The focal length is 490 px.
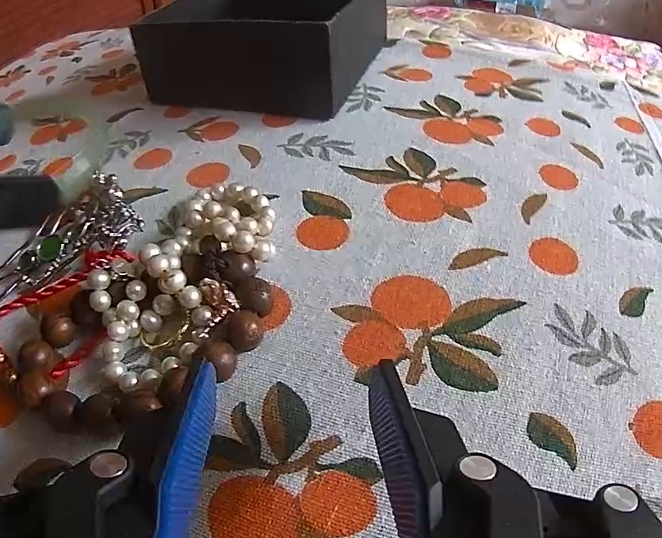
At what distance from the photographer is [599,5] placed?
1.563m

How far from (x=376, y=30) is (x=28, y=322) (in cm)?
27.1

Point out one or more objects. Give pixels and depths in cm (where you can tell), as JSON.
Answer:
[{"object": "red cord", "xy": [42, 295]}, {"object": "orange-print cloth", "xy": [572, 274], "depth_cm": 17.3}]

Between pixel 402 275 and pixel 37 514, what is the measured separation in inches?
5.59

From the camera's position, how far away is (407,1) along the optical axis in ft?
6.156

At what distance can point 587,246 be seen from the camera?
183 mm

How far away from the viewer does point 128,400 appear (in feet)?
0.433

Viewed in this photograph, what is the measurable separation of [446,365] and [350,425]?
0.037 meters

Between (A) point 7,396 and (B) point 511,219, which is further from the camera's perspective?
(B) point 511,219

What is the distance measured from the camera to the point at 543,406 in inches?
5.38

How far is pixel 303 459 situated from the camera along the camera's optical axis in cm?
13.0

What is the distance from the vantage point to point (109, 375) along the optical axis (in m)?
0.147

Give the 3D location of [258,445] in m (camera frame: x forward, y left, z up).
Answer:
(0.133, 0.020, -0.051)

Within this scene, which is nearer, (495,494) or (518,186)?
(495,494)

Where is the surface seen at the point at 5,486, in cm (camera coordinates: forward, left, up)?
(11.8, 10.1, -7.1)

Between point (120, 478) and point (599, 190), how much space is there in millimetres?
227

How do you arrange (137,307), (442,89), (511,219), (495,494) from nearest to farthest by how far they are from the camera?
1. (495,494)
2. (137,307)
3. (511,219)
4. (442,89)

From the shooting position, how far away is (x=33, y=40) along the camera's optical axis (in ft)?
2.884
